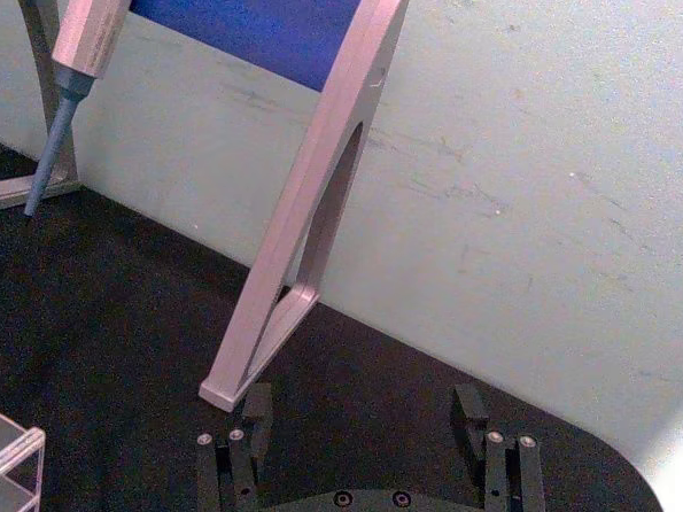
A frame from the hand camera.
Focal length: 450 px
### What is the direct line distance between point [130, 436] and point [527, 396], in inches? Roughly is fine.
13 inches

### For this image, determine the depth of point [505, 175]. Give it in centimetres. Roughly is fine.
37 centimetres

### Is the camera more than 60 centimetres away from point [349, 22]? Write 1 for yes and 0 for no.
0

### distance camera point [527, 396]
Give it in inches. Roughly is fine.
17 inches

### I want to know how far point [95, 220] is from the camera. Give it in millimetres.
435 millimetres

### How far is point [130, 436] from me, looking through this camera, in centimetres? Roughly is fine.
26 centimetres

